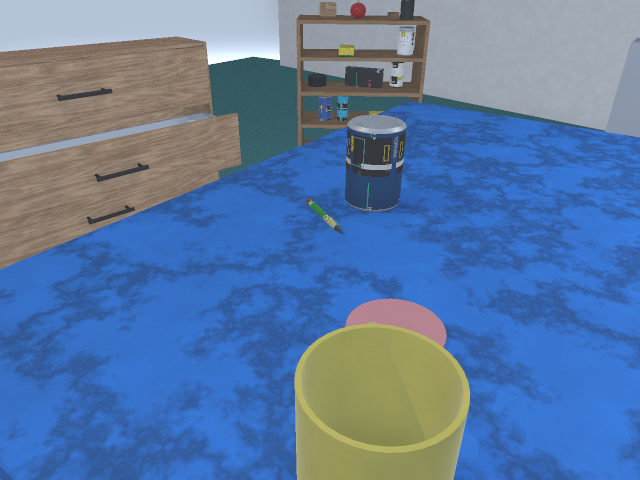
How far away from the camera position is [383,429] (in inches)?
12.06

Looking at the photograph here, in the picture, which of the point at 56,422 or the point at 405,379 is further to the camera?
the point at 56,422

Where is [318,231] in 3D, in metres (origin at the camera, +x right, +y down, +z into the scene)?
(-0.002, -0.010, 0.594)

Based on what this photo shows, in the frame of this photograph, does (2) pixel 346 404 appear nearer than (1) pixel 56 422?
Yes

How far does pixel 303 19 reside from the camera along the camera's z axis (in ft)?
7.285

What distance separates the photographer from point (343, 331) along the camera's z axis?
0.266 meters

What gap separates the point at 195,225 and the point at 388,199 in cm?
24.5

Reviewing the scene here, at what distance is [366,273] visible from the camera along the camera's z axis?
51.3 centimetres

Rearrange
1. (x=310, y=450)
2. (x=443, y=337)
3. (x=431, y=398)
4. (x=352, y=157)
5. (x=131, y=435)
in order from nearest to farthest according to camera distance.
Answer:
(x=310, y=450) < (x=431, y=398) < (x=131, y=435) < (x=443, y=337) < (x=352, y=157)

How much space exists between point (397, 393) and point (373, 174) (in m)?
0.368

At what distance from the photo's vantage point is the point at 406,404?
0.947 feet

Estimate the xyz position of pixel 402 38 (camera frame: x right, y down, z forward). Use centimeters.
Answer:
(38.5, -94.0, 229.7)

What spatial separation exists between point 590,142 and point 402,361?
0.818 m

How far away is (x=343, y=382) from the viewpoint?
285 mm

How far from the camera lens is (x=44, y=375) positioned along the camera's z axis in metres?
0.382

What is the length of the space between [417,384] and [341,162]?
56.9cm

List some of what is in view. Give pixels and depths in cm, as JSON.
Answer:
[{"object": "mug", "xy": [378, 406], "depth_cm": 29.8}]

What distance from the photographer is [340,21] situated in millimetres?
2204
